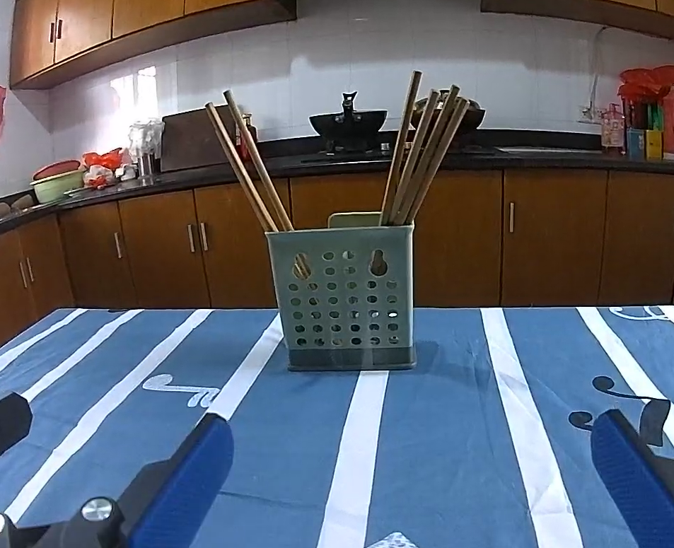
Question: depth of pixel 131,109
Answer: 83.1 inches

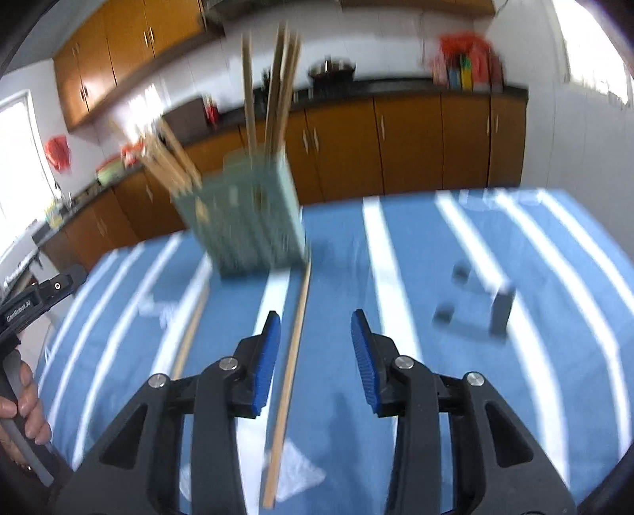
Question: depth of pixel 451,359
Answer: 7.0 inches

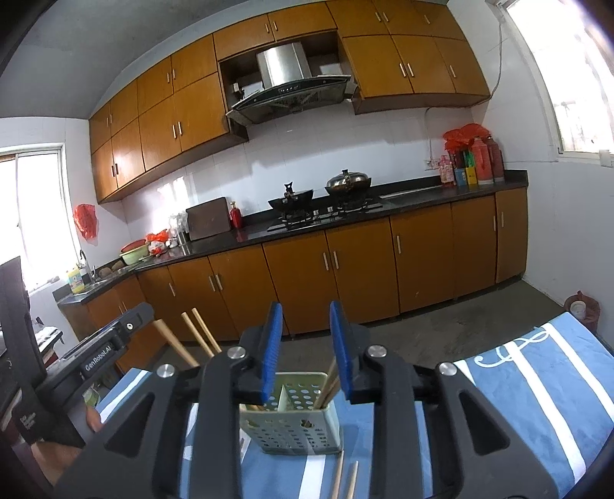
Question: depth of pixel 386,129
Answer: 64.6 inches

